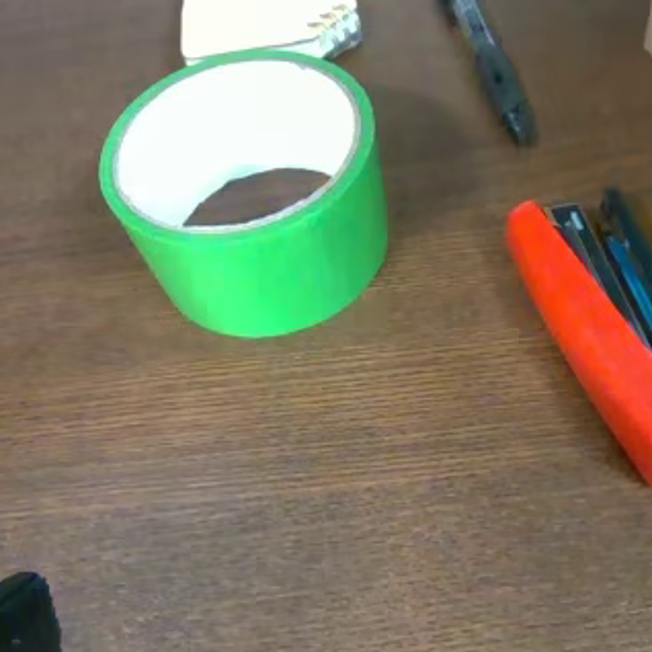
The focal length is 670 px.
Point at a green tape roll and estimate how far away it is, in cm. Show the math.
Pixel: (261, 111)
Edges: (225, 56), (261, 335)
Apparent size = sqrt((261 - 225)^2 + (335 - 56)^2) = 281 px
True size: about 9.7 cm
Depth = focal length * true size / apparent size = 670 * 9.7 / 281 = 23.1 cm
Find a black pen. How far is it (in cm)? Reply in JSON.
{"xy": [495, 64], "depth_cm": 28.3}
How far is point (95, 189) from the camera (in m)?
0.28
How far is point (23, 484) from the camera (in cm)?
21.2
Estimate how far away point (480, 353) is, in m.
0.22
